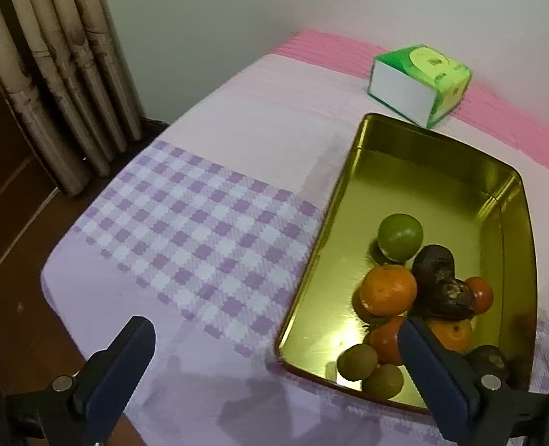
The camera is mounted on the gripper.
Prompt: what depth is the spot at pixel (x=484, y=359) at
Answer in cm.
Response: 15.8 cm

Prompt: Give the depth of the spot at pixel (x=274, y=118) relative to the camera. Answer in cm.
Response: 33.6 cm

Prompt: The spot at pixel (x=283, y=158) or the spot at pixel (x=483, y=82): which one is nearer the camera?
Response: the spot at pixel (x=283, y=158)

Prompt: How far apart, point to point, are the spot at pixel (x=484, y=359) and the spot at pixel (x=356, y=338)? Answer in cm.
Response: 10.0 cm

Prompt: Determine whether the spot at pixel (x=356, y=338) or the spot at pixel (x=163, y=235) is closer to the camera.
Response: the spot at pixel (x=356, y=338)

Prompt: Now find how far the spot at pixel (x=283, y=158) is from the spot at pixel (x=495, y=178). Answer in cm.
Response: 22.4 cm

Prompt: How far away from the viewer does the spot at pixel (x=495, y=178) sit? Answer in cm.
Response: 24.8 cm

